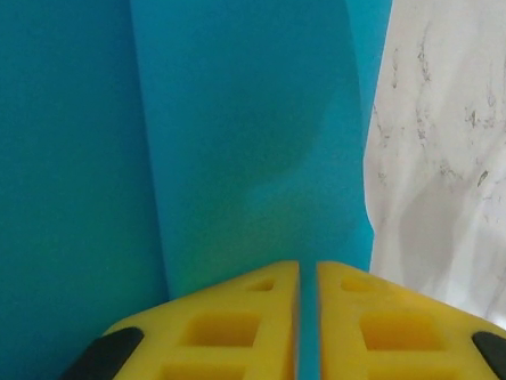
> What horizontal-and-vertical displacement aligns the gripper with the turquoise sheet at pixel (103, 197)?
2.9 centimetres left, 3.5 centimetres up.
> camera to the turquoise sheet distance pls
6.3 centimetres.
